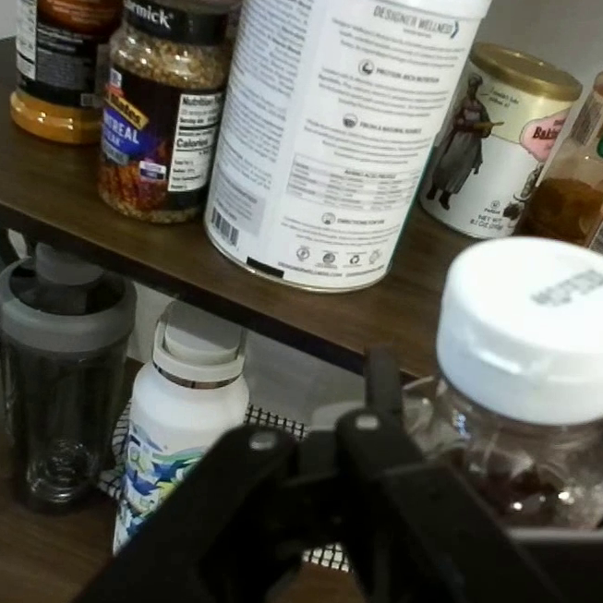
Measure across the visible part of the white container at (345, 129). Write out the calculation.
True size ≈ 9.3 cm
Edge pixels: (225, 104), (432, 148)
Apparent size = sqrt((432 - 225)^2 + (148 - 104)^2) = 212 px
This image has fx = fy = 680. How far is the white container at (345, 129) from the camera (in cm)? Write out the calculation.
Depth = focal length * true size / apparent size = 680 * 9.3 / 212 = 29.8 cm
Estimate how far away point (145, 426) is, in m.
0.446
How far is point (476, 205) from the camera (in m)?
0.416
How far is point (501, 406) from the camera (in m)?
0.134
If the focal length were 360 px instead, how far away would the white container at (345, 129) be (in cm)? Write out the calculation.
Depth = focal length * true size / apparent size = 360 * 9.3 / 212 = 15.8 cm
